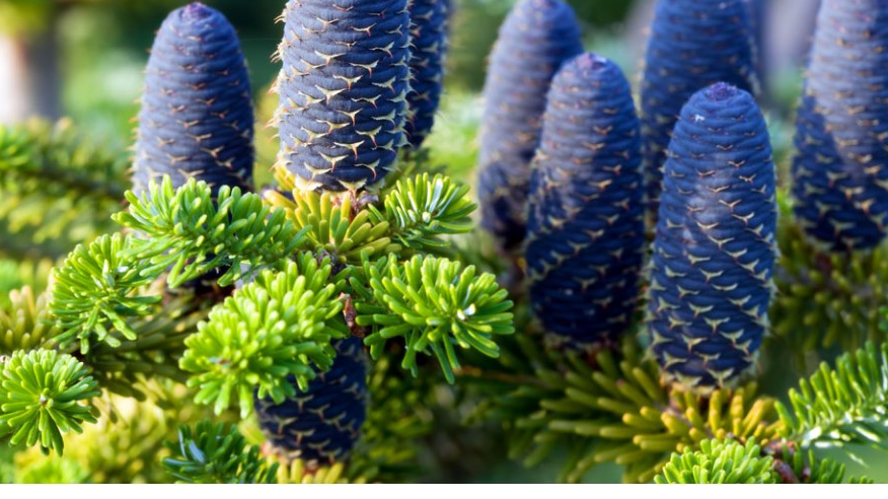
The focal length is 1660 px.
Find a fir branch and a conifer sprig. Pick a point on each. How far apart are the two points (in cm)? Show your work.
Fir branch: at (206, 232), depth ≈ 31.4 cm
Conifer sprig: at (432, 308), depth ≈ 31.2 cm
Offset in the image plane ≈ 4.5 cm
Depth offset = 31.4 - 31.2 = 0.2 cm
Total distance = sqrt(offset in the image plane^2 + depth offset^2) = sqrt(4.5^2 + 0.2^2) = 4.5 cm
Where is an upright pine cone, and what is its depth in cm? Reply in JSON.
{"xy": [714, 241], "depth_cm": 34.7}
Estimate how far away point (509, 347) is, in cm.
38.4
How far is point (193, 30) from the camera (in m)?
0.348
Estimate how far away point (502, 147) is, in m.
0.393
